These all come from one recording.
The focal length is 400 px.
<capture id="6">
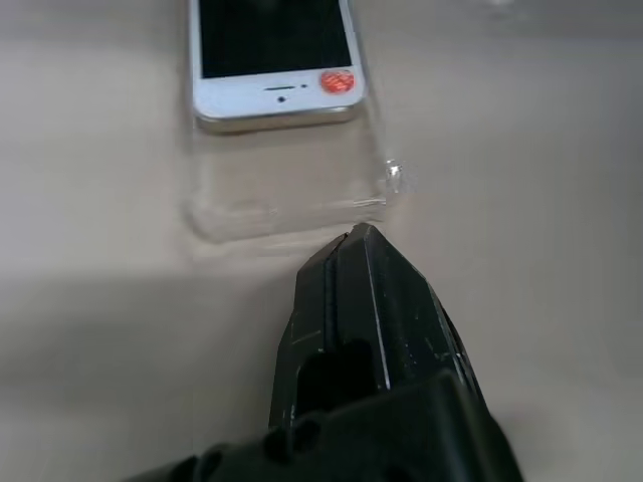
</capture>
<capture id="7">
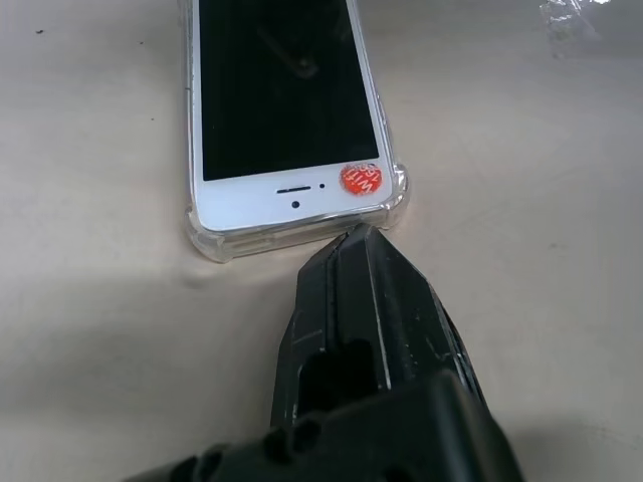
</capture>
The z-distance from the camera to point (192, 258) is 0.111 meters.
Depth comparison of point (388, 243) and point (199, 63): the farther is point (199, 63).
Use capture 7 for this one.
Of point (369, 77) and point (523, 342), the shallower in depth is point (523, 342).
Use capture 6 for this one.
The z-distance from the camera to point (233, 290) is 0.105 meters.
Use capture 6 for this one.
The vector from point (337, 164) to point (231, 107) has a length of 0.034 meters.
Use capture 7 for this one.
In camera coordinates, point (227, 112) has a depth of 0.114 meters.
